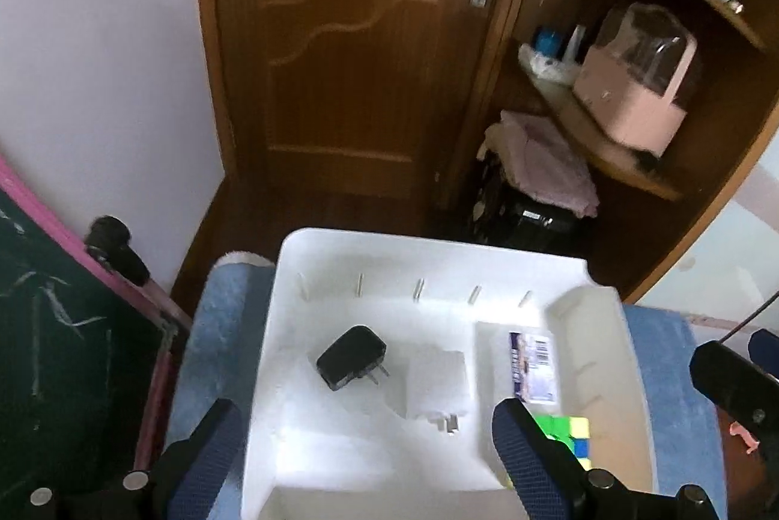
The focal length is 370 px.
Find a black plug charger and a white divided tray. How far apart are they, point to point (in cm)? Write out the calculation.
Black plug charger: pixel (351, 357), depth ~ 31.0 cm
White divided tray: pixel (423, 246), depth ~ 30.8 cm
Offset across the image ~ 11.2 cm
Depth offset = 31.0 - 30.8 = 0.2 cm
Total distance = sqrt(offset across the image**2 + depth offset**2) = sqrt(11.2**2 + 0.2**2) = 11.2 cm
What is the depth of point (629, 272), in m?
0.725
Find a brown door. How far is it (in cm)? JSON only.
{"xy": [351, 54], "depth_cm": 90.7}
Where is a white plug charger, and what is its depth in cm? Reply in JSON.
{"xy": [434, 385], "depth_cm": 29.9}
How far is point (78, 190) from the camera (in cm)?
53.1
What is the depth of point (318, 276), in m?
0.340
